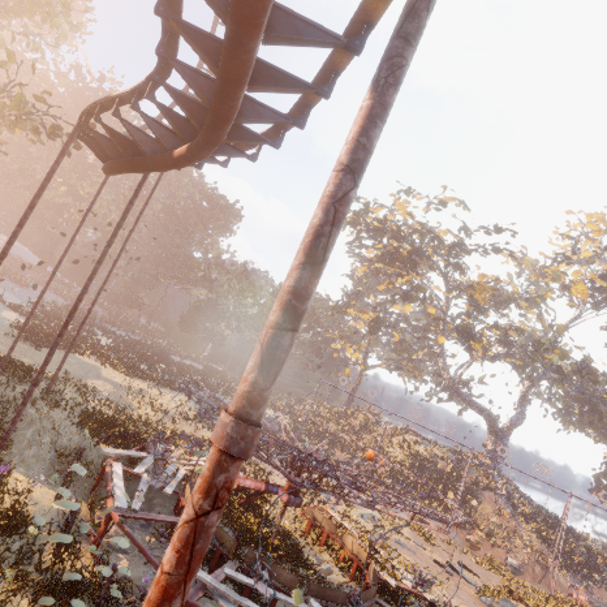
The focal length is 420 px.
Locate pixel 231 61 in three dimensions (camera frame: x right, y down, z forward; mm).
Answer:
(-716, -2384, 3823)

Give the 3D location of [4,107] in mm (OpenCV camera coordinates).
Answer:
(-13729, -8992, 16933)

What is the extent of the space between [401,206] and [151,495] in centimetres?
3074

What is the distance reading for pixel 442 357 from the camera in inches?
1797

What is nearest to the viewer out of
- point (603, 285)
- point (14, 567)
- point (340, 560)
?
point (14, 567)

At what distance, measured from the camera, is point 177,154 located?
7.09 meters

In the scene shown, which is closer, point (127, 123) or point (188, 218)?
point (127, 123)

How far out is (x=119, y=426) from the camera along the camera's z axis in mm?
18018

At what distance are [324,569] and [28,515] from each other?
33.6ft

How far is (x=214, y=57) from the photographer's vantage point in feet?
14.6

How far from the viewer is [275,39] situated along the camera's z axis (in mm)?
3801

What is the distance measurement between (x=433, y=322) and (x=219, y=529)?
57474mm

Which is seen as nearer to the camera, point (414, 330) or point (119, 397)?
point (119, 397)

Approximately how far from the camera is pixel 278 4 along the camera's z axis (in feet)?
12.4

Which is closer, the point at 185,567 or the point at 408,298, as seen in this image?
the point at 185,567

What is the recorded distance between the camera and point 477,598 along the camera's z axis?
21967 millimetres

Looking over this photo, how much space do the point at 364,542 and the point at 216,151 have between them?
1670cm

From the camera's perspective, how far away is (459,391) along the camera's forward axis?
1740 inches

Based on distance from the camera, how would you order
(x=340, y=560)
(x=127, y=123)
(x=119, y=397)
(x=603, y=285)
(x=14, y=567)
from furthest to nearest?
(x=603, y=285)
(x=119, y=397)
(x=340, y=560)
(x=14, y=567)
(x=127, y=123)

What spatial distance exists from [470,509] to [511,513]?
4.51 metres

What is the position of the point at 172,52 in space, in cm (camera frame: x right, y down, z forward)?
(-190, -364, 553)

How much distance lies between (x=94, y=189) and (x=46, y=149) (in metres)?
12.0

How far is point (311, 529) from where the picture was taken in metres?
18.6
